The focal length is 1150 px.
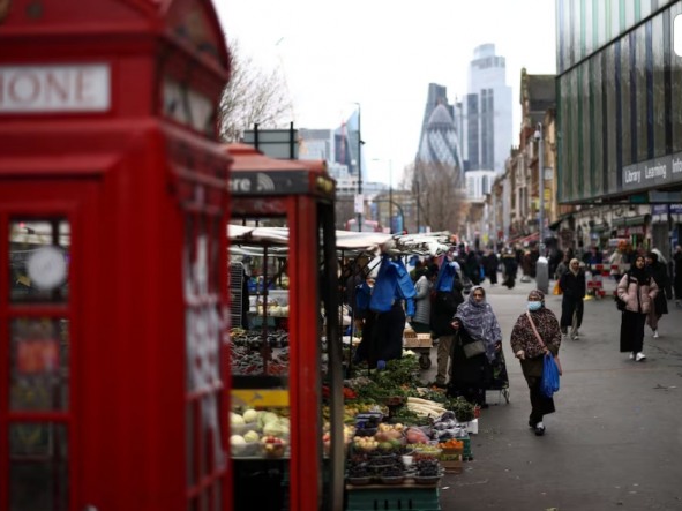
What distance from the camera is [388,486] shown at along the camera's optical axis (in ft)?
29.7

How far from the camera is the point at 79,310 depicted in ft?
12.1

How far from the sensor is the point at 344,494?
9195 millimetres

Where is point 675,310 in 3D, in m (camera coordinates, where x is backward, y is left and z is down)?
(-31.82, -9.27, 1.53)

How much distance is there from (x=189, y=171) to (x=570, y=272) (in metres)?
21.8

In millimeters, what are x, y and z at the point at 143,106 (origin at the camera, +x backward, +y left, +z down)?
(-3707, 636, -480)

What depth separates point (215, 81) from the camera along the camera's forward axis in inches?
177

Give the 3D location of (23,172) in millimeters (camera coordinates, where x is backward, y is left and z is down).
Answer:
(-3700, 1020, -267)

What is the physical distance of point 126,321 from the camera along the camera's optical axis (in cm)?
360

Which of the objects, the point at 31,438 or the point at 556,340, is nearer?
the point at 31,438

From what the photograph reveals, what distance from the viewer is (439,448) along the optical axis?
1136 centimetres

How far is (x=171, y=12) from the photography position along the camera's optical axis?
383 cm

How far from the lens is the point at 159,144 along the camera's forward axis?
3.65 metres

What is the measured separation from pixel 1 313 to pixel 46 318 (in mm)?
193

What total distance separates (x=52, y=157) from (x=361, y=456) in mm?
6355

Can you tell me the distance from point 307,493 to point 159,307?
3.95 metres

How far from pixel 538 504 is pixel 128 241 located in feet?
23.4

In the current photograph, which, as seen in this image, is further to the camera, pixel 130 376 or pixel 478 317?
pixel 478 317

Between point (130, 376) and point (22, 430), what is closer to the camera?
point (130, 376)

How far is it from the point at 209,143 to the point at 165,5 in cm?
73

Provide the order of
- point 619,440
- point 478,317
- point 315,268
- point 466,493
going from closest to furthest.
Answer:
point 315,268
point 466,493
point 619,440
point 478,317

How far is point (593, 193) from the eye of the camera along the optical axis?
4607 cm

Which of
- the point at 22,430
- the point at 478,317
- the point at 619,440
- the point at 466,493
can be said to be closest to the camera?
the point at 22,430
